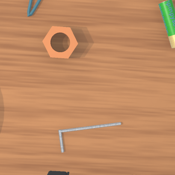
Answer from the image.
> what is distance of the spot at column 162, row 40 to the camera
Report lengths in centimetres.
32 centimetres.
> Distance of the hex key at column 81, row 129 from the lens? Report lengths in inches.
13 inches.
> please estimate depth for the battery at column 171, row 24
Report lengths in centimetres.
30 centimetres.
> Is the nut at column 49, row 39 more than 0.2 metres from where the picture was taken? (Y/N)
Y.
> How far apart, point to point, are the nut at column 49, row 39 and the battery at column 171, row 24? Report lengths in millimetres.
129 millimetres.
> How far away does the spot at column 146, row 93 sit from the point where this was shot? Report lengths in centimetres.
32 centimetres.
